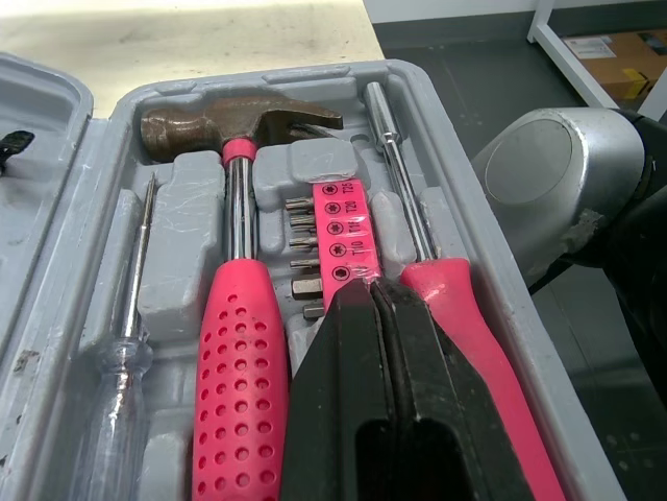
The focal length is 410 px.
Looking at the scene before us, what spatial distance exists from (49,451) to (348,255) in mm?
80

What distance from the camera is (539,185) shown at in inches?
7.27

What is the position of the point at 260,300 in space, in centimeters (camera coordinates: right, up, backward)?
(-1.9, -1.2, -10.4)

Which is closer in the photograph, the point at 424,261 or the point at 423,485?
the point at 423,485

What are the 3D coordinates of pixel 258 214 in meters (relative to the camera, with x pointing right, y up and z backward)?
(-0.025, 0.012, -0.132)

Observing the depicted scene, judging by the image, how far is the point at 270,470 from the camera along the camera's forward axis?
8.1cm

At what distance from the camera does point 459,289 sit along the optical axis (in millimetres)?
101

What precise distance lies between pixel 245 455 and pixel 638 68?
1373mm

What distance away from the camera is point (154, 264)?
0.372ft

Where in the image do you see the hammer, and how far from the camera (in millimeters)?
(240,116), 148 millimeters

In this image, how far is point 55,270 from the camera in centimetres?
10.9

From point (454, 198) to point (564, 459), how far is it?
0.07 metres

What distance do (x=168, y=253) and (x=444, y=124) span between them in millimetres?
98

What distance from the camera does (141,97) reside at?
15.6cm

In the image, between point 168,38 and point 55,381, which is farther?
point 168,38

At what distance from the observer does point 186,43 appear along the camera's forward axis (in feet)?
0.74

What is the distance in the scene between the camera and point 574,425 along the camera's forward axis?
83 millimetres

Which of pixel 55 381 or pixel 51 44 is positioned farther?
pixel 51 44
